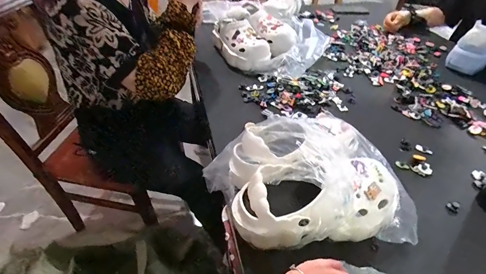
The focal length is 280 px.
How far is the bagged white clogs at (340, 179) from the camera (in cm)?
47.3
